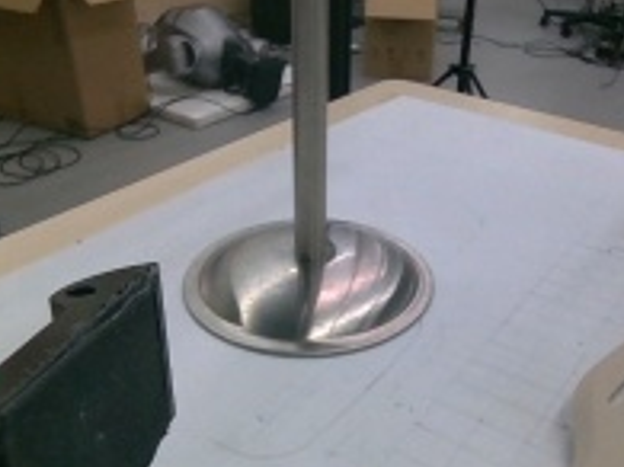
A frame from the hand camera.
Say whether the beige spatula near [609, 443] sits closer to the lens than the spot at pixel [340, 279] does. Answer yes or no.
yes
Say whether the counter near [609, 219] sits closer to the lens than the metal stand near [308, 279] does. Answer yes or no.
no
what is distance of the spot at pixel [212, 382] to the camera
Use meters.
0.348 m
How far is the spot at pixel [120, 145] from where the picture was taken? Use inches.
87.5 in
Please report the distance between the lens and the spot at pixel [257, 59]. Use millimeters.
2462 mm
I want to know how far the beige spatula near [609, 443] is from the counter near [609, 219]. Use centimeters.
25.5 cm
